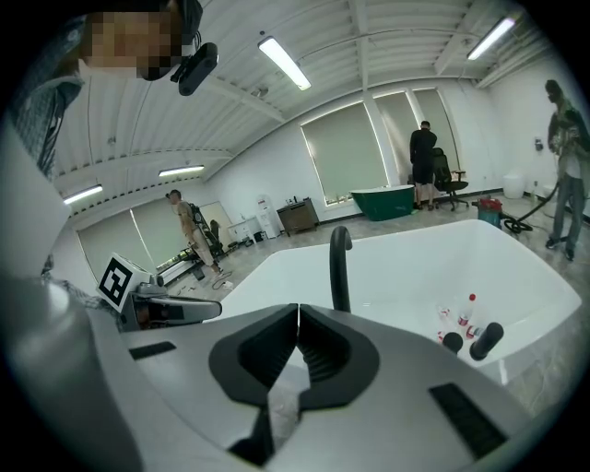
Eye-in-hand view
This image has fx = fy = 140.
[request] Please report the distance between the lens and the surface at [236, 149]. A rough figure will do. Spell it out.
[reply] eleven feet
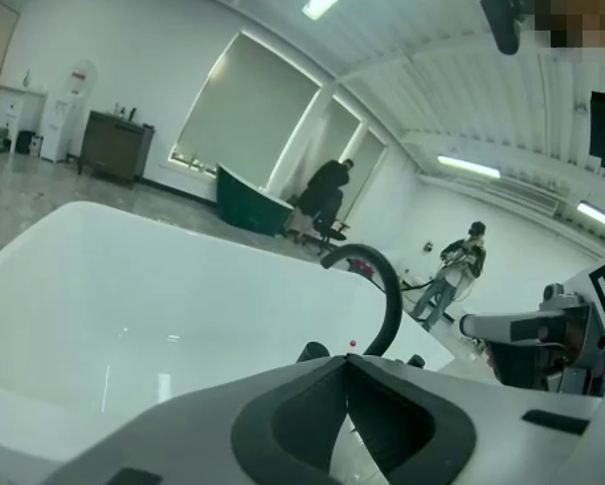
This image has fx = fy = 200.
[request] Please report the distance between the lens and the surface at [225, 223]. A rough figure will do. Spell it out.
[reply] nine feet
